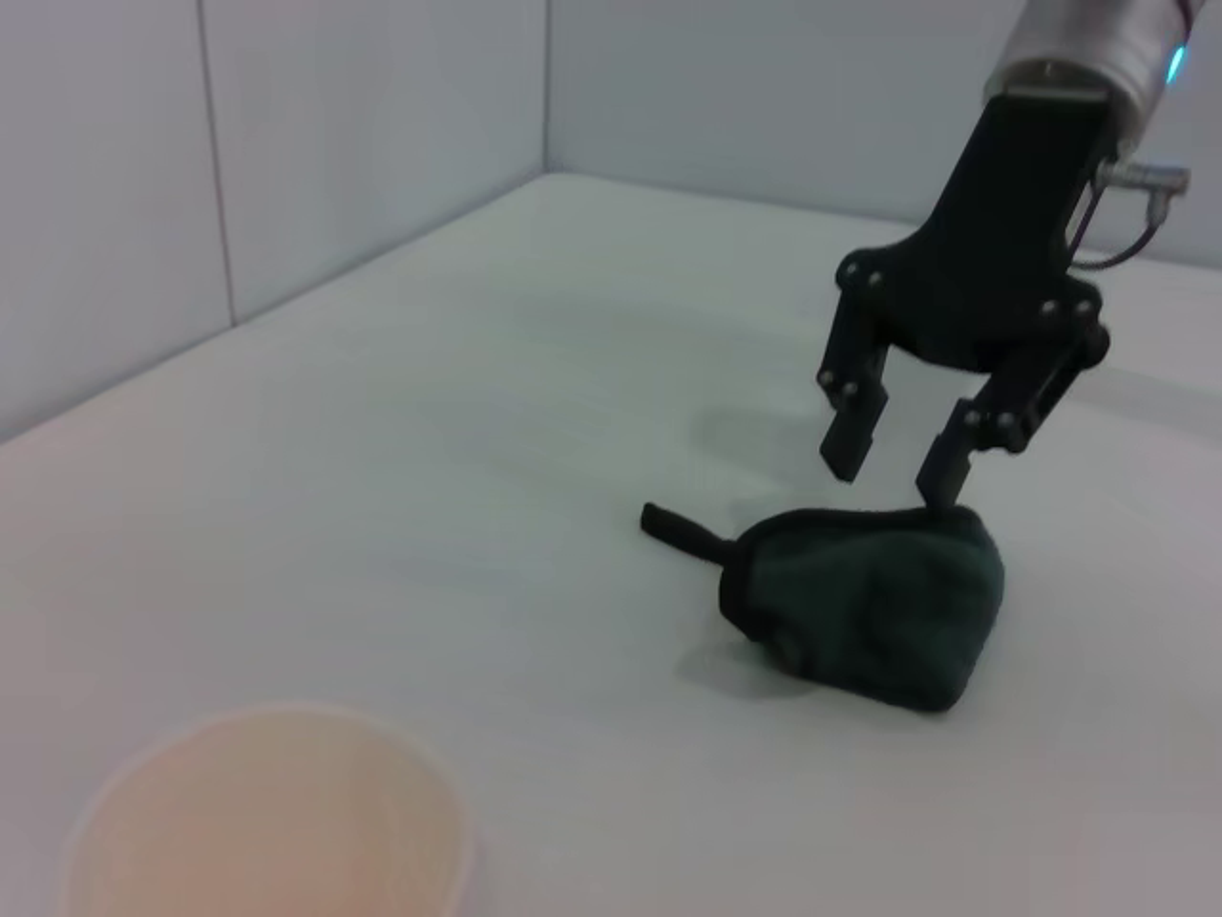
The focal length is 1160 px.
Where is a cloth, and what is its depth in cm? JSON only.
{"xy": [875, 606], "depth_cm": 37.0}
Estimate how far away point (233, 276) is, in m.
0.61
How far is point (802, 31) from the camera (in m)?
0.82
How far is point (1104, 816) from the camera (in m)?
0.34
